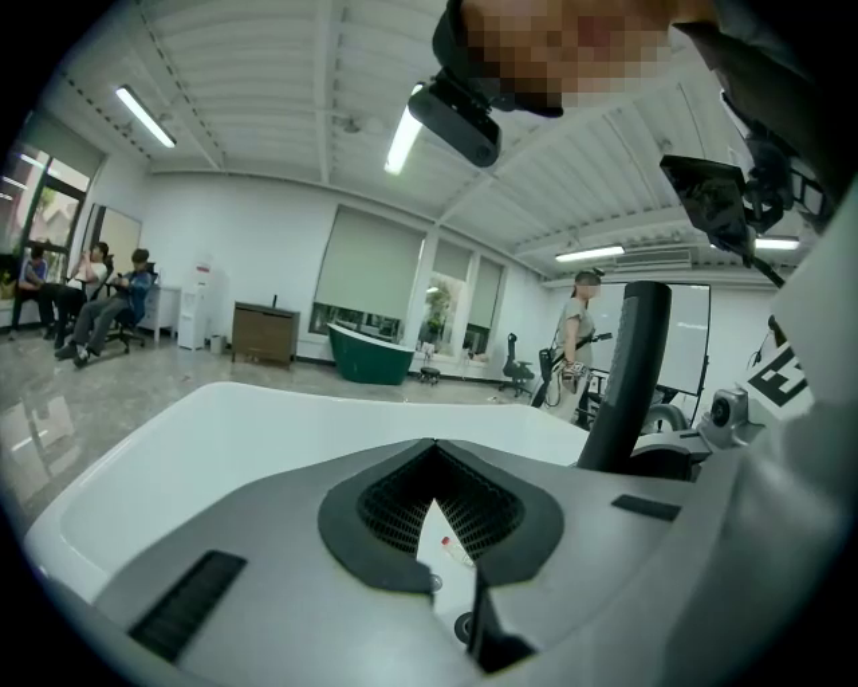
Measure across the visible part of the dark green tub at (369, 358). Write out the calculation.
Real size: about 105.8 cm
Edges: (331, 347), (407, 374)
Size in pixels = sqrt((407 - 331)^2 + (374 - 347)^2) = 81 px
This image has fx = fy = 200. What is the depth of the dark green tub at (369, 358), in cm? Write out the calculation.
Depth = focal length * real size / size in pixels = 200 * 105.8 / 81 = 261.2 cm
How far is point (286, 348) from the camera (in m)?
2.172
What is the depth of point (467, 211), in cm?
287.0
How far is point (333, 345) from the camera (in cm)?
243.2
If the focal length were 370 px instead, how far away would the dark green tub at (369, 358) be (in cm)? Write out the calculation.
Depth = focal length * real size / size in pixels = 370 * 105.8 / 81 = 483.3 cm
